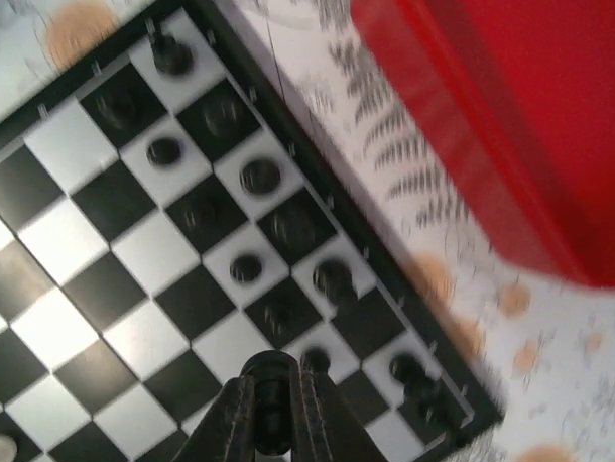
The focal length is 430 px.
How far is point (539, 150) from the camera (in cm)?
23.0
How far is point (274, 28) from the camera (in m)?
0.215
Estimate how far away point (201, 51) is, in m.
0.200
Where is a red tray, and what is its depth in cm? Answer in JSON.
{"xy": [544, 85], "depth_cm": 22.5}
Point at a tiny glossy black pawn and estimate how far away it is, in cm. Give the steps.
Position in the image: (164, 148)
Opposite edges: (146, 155), (181, 148)
Size in the image = sqrt((181 - 146)^2 + (155 - 148)^2) = 36 px
Physical size ≈ 1.6 cm
Distance = focal length * physical size / size in the image = 430 * 1.6 / 36 = 19.1 cm
